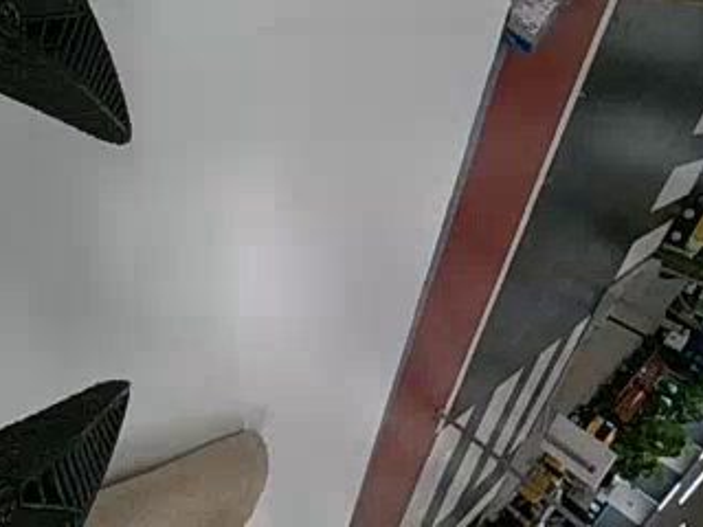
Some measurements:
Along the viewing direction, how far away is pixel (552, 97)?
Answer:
259 centimetres
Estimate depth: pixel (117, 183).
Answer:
25 centimetres
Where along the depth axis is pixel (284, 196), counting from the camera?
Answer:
34 centimetres
